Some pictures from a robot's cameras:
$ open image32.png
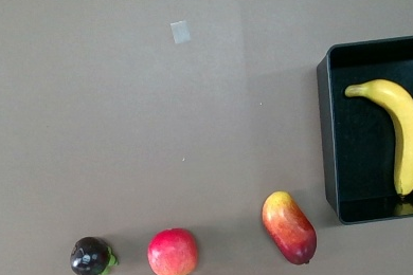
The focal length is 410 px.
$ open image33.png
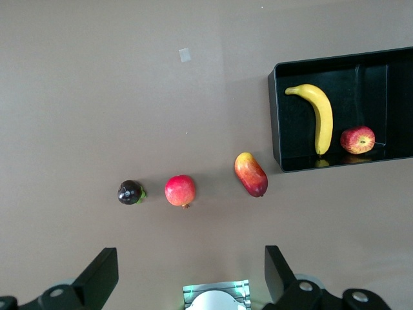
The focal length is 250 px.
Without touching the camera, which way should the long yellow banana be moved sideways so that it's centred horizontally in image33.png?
left
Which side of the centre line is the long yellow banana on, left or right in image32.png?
right
